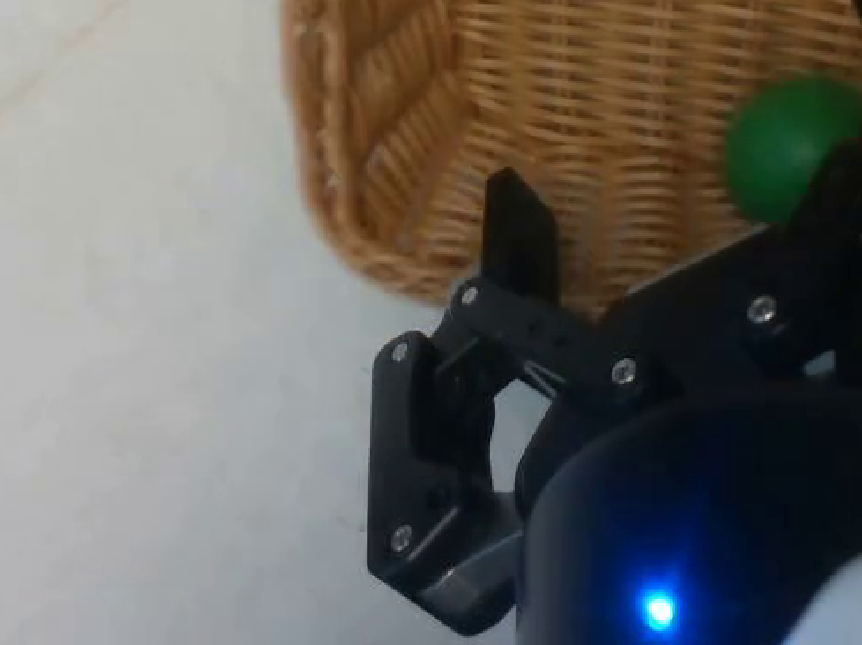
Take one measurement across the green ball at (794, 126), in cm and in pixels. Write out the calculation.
Actual span ~ 4.1 cm
Opposite edges: (733, 200), (834, 79)
Apparent span = sqrt((834 - 733)**2 + (200 - 79)**2) = 158 px
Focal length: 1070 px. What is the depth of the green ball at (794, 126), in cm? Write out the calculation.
Distance from the camera = focal length * actual span / apparent span = 1070 * 4.1 / 158 = 27.8 cm
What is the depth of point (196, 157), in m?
0.337
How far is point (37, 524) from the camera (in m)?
0.406
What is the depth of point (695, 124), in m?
0.307
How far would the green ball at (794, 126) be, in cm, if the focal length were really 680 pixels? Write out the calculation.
Distance from the camera = focal length * actual span / apparent span = 680 * 4.1 / 158 = 17.6 cm
